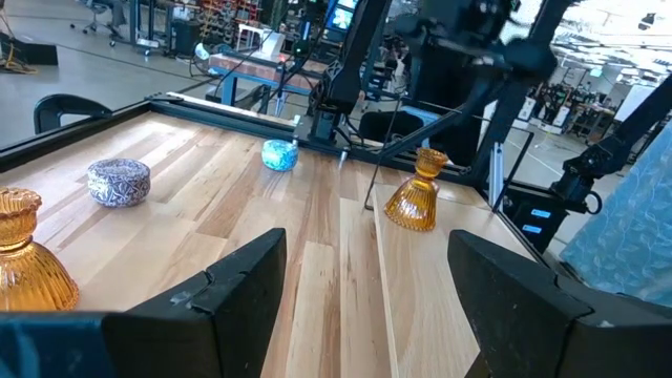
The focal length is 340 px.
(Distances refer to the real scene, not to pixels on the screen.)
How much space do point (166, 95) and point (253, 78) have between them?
1.018 m

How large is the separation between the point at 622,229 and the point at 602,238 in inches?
5.13

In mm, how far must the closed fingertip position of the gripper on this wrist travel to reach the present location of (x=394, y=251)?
274

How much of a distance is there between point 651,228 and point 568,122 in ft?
6.594

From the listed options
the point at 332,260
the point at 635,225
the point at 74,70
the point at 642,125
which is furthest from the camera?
the point at 74,70

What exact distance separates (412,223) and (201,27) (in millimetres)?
4465

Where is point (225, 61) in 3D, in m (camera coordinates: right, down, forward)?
(-0.557, -0.640, 1.665)

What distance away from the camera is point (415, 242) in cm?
40.5

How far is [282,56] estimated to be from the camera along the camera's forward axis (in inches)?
79.44

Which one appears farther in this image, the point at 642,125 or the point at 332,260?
the point at 642,125

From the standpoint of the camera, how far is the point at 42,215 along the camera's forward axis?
348 millimetres

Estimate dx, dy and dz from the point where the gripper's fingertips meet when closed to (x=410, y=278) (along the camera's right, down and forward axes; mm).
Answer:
(61, 68, 228)

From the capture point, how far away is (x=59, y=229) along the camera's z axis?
1.106 feet

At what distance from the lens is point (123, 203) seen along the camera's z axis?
38.9cm

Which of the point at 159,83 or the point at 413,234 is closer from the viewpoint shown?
the point at 413,234

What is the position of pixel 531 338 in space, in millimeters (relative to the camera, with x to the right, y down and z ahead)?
(40, 30, 69)

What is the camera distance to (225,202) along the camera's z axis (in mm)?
463

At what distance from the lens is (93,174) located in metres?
0.373

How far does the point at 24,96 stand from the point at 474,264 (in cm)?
349.9

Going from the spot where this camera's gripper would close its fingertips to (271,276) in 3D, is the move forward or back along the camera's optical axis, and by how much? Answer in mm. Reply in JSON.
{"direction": "back", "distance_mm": 19}

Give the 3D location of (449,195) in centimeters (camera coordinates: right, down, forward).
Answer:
(23.0, 0.9, 70.1)

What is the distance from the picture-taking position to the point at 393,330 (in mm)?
271

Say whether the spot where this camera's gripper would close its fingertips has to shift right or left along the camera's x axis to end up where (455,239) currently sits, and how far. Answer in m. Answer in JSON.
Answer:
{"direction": "right", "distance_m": 0.025}

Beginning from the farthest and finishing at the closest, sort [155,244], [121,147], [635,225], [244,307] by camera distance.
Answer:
[635,225], [121,147], [155,244], [244,307]

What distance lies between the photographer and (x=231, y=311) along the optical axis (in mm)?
66

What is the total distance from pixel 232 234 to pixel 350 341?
0.614ft

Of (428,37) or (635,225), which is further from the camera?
(635,225)
